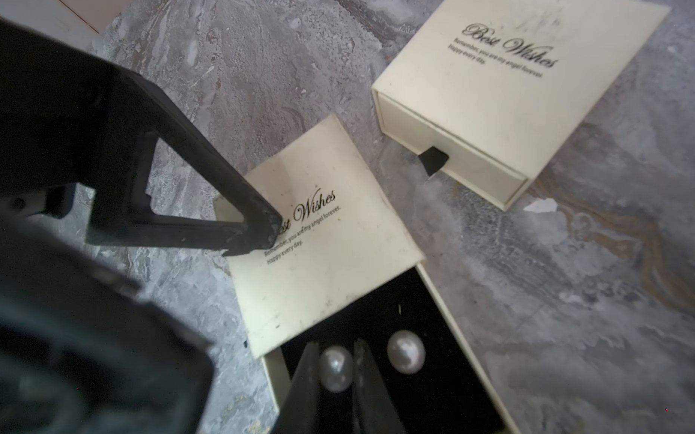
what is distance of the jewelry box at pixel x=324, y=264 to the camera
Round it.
It's about 10 centimetres away.
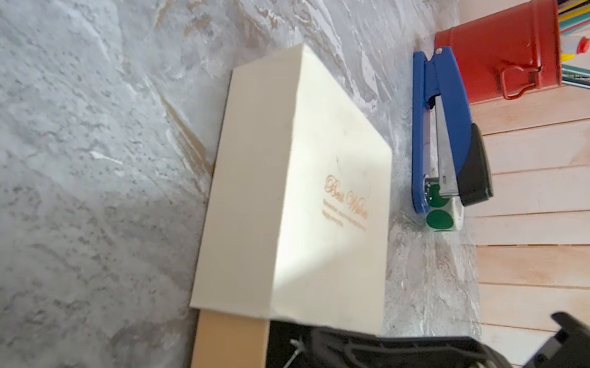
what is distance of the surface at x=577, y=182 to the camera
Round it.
It's about 62 centimetres away.
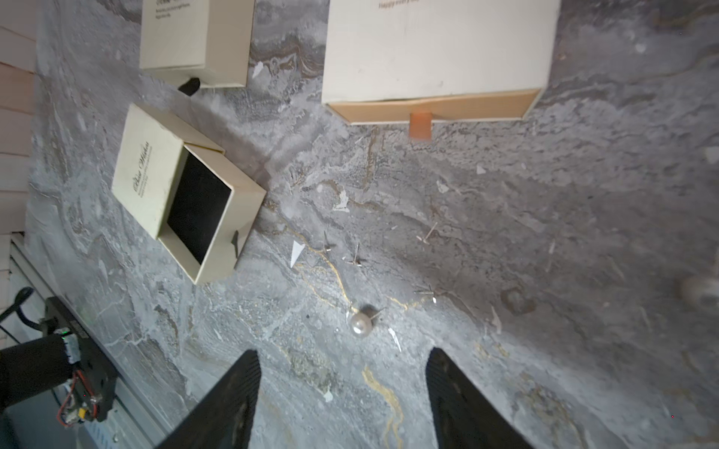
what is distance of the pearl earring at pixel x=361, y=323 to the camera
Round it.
It's about 15 centimetres away.
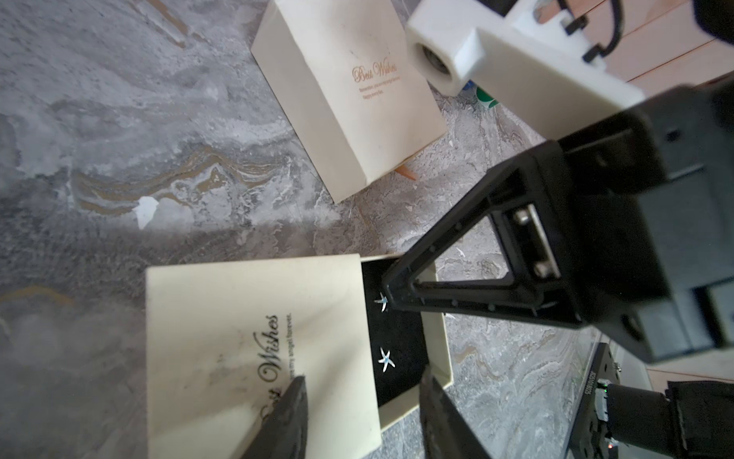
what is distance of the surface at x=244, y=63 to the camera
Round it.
It's about 14 centimetres away.
